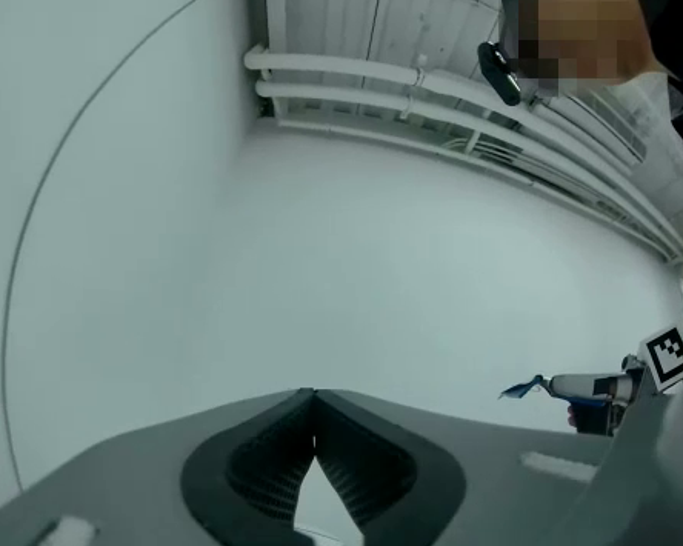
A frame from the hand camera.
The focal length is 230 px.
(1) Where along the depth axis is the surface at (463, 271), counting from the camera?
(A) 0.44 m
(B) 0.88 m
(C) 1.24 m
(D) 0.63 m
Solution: C
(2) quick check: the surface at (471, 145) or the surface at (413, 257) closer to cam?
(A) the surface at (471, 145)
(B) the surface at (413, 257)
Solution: B
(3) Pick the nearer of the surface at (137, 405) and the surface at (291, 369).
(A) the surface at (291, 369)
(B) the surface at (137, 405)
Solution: B
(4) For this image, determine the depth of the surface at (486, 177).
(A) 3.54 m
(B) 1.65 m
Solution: B
